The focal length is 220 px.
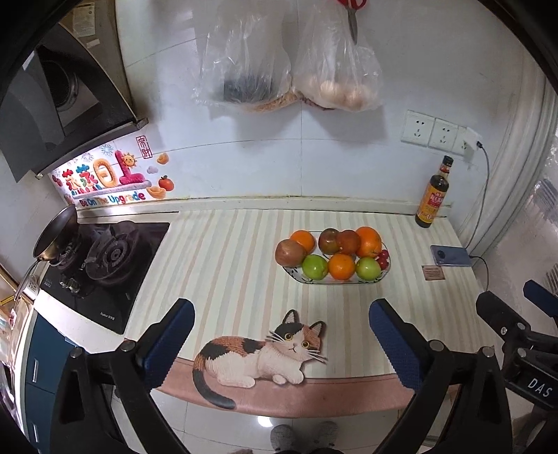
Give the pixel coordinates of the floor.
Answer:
[265,421]

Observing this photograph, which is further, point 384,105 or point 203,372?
point 384,105

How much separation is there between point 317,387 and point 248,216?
506 mm

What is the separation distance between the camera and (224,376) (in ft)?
1.170

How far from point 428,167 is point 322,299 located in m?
0.489

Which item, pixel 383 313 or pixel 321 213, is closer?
pixel 383 313

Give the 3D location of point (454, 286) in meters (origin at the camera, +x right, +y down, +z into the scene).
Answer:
(0.485, 0.136, 0.437)

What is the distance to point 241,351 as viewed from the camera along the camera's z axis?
39.3 centimetres

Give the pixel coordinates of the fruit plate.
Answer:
[384,272]

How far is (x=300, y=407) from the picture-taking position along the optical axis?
12.21 inches

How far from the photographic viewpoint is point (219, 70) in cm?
27.2

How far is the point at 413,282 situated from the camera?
1.530 ft

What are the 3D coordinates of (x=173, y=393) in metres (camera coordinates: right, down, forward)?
(-0.227, 0.331, 0.323)

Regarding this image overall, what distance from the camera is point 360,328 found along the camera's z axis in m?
0.409

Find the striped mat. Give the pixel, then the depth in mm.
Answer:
(227, 251), 569 mm

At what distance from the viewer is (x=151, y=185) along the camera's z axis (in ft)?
2.085

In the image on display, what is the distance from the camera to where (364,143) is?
0.483 metres

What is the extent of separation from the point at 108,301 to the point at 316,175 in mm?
720

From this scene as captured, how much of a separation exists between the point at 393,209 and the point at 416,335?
2.111ft
